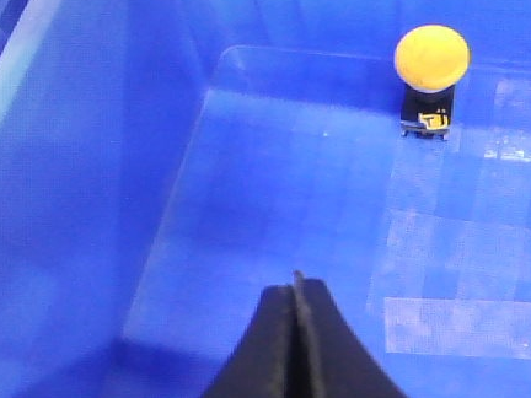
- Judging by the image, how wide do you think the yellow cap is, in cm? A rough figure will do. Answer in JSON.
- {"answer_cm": 4}
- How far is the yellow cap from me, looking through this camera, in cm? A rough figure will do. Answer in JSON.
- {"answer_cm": 32}
